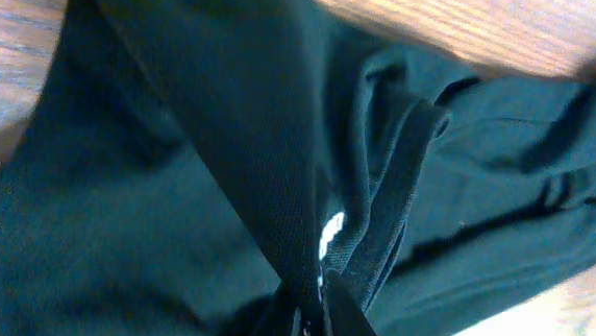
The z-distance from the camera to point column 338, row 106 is 7.9 in.
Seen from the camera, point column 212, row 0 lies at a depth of 6.3 in.
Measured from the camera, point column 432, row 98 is 9.2 in away.
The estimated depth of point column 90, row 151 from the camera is 6.1 in.
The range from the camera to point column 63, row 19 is 5.7 in.
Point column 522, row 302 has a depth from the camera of 13.0 in.
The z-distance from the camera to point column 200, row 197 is 7.2 in.
